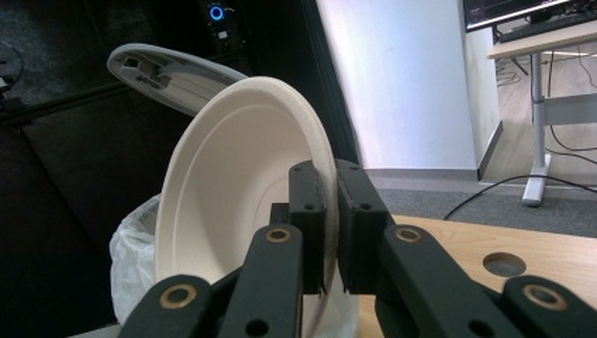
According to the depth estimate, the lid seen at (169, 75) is 26.6 centimetres from the camera.
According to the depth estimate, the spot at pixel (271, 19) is 149.9 centimetres from the camera.
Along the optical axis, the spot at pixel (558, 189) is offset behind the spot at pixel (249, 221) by 123.8 centimetres.
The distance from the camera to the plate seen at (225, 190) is 19.7 centimetres.
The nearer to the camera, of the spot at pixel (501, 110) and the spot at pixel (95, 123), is the spot at pixel (95, 123).
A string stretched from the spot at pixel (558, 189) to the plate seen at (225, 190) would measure 177.8 centimetres.
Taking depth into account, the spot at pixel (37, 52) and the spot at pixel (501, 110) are 290.2 centimetres apart.
